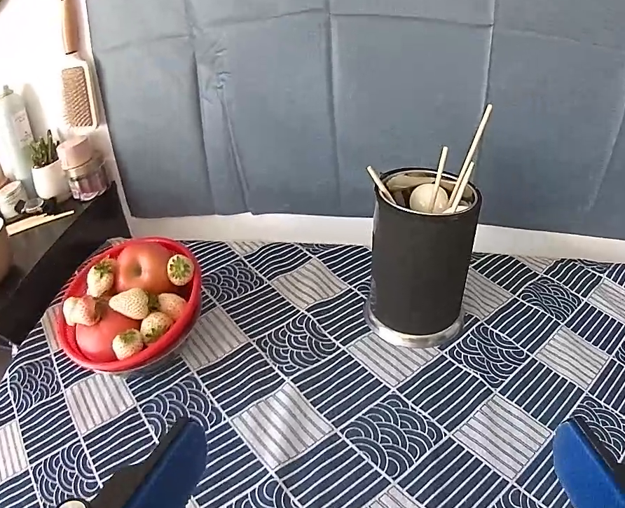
**Question:** which one closer to camera, the checked tablecloth at x=379, y=474 or the pale spoon at x=427, y=195?
A: the pale spoon
B: the checked tablecloth
**Answer:** B

**Question:** What's the range from the camera to the red fruit bowl at x=130, y=298?
A: 175 millimeters
B: 607 millimeters
C: 265 millimeters
D: 401 millimeters
**Answer:** D

**Question:** What's the range from the camera to the black holder at x=423, y=258?
A: 201 millimeters
B: 395 millimeters
C: 102 millimeters
**Answer:** B

**Question:** Which lies at a shorter distance from the camera: the surface at x=277, y=396 or the surface at x=348, y=207?
A: the surface at x=277, y=396
B: the surface at x=348, y=207
**Answer:** A

**Question:** How far into the scene is the surface at x=389, y=427, counting from the camera?
A: 372 millimeters
B: 226 millimeters
C: 1005 millimeters
D: 611 millimeters
**Answer:** A

